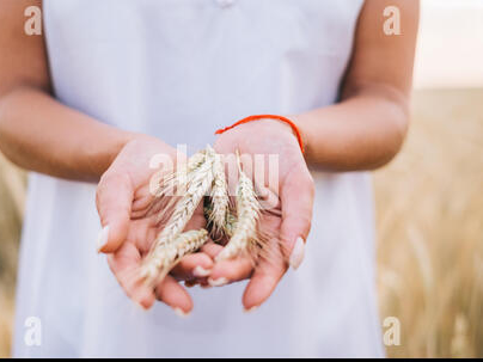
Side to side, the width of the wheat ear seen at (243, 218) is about 0.014 metres.
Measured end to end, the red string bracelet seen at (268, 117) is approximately 0.063 metres.
